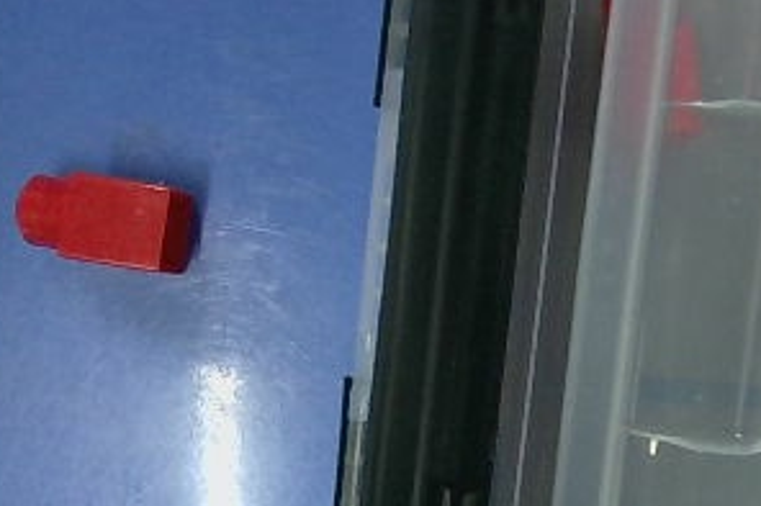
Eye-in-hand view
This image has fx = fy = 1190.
- Tell me if the red block near (93, 217) would slide into a 17 mm opening without touching the sides. Answer in JSON.
- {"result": false}
- The red block near (93, 217) is how far from the camera, in millimeters? No need to be exact. Answer in JSON.
- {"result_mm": 428}
- How long is the red block near (93, 217) at its longest point, in millimeters? No need to be exact. Answer in JSON.
- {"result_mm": 63}
